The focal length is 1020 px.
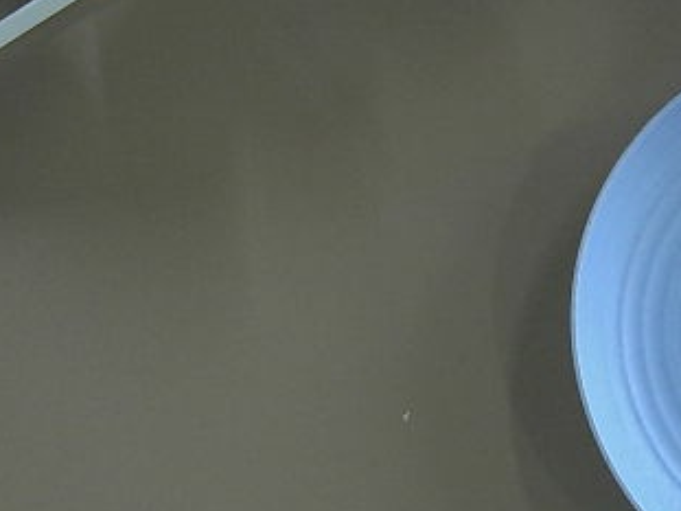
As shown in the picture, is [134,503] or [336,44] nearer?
[134,503]

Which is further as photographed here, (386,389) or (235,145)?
(235,145)

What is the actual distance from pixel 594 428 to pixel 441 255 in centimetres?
9.3

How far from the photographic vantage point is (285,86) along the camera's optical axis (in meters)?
0.43

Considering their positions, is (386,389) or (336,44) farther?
(336,44)

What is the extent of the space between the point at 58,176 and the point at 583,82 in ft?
0.72

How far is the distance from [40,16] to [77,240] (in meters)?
0.10

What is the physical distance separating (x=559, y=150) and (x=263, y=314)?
137 mm

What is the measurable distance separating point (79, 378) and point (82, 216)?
0.07 m

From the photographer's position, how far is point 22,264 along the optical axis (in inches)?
16.95

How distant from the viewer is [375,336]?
40.5 centimetres

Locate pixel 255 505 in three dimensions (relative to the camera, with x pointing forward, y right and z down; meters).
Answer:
(0.398, -0.033, 0.097)

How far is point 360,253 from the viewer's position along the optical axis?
0.41 meters

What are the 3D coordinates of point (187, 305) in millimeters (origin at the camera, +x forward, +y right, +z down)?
(418, -61, 20)

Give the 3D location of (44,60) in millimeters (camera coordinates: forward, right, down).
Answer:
(447, -124, -82)

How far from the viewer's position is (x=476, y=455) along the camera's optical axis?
39.0cm

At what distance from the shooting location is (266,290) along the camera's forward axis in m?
0.41

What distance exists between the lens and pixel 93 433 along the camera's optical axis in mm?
413

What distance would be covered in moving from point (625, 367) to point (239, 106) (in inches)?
7.46

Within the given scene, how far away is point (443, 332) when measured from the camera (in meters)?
0.40

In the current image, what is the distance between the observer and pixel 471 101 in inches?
16.47
